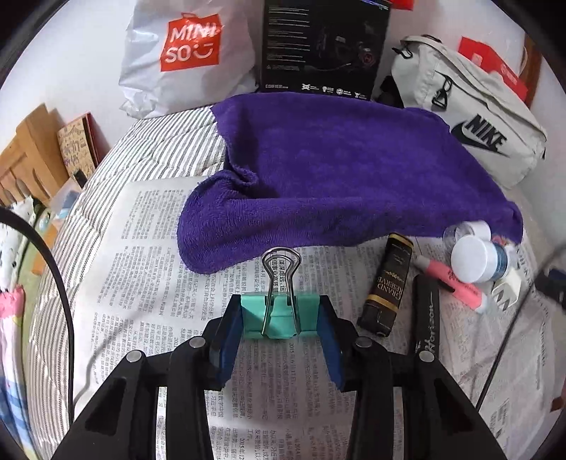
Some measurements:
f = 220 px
Checking the black-and-gold box at pixel (387, 283) against the spot at pixel (264, 374), the one with less depth is the spot at pixel (264, 374).
The spot at pixel (376, 327) lies at roughly 111mm from the camera.
The pink highlighter at pixel (456, 283) is at a depth of 123mm.
The distance separating the spot at pixel (264, 374) and the teal binder clip at pixel (279, 313) is roughly 35mm.
The purple towel at pixel (336, 177) has a depth from the camera of 185mm.
From the camera's viewpoint, the closer of the spot at pixel (156, 237) and the black pen case at pixel (426, 315) is the black pen case at pixel (426, 315).
